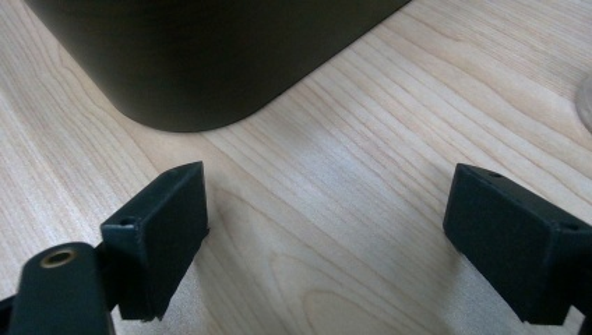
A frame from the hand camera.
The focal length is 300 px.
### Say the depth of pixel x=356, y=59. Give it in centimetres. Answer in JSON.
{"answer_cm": 13.6}

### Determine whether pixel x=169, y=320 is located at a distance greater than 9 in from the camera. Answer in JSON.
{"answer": false}

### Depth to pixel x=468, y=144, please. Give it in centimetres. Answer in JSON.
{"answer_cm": 11.5}

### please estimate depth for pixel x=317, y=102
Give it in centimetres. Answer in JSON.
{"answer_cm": 12.4}

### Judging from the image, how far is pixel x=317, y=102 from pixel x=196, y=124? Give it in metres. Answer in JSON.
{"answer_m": 0.049}

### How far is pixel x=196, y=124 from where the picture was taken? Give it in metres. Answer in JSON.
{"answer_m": 0.113}

